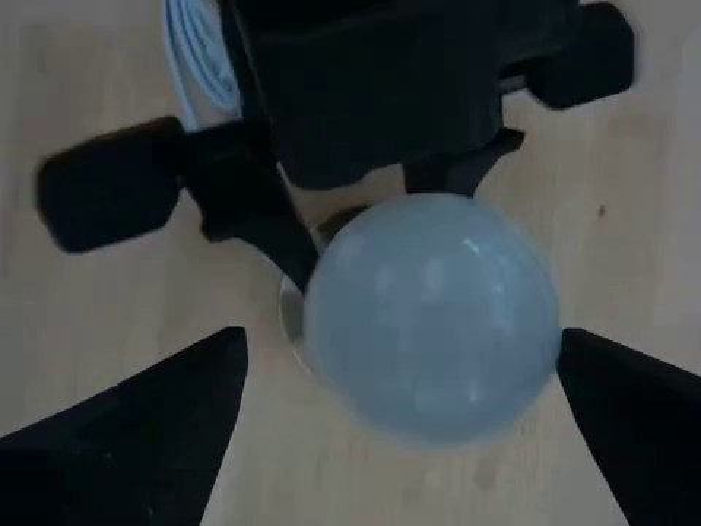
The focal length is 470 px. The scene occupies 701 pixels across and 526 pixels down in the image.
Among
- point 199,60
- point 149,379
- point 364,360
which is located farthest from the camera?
point 199,60

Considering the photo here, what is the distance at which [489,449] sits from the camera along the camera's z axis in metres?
0.24

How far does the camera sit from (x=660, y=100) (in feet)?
0.84

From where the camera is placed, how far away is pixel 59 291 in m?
0.24

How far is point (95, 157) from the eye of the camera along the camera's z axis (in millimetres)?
136

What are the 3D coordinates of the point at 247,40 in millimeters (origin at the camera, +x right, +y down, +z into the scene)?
(-19, -41, 86)

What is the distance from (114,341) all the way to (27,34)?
0.16 metres

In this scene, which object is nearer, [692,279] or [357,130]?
[357,130]

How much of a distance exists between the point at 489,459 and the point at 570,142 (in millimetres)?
173

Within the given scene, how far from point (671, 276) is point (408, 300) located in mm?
219

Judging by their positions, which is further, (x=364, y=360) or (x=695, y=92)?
(x=695, y=92)

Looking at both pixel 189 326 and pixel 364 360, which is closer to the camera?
pixel 364 360

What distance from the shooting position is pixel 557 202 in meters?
0.25

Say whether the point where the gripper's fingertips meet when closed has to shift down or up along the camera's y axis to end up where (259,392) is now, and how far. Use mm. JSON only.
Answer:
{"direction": "down", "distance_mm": 46}

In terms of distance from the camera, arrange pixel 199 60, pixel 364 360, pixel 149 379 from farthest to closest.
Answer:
pixel 199 60
pixel 364 360
pixel 149 379

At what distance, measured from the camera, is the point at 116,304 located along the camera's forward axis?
9.38 inches

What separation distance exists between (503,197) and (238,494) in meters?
0.20

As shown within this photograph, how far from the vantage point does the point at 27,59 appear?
24.0 cm

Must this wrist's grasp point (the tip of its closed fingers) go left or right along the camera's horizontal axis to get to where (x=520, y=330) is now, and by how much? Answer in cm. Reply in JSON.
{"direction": "right", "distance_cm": 2.6}

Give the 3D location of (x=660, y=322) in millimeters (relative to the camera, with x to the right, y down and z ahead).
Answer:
(167, 32, 252)

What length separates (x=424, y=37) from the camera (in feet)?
0.28

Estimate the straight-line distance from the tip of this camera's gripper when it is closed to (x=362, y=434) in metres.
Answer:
0.15

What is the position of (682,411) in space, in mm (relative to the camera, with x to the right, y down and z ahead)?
(49, 22, 69)

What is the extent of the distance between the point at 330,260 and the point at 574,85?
0.314 ft

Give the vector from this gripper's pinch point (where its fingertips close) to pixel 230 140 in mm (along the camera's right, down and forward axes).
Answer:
(-48, -56, 37)

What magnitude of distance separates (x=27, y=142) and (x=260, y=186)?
168 mm

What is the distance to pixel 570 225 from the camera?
0.824 ft
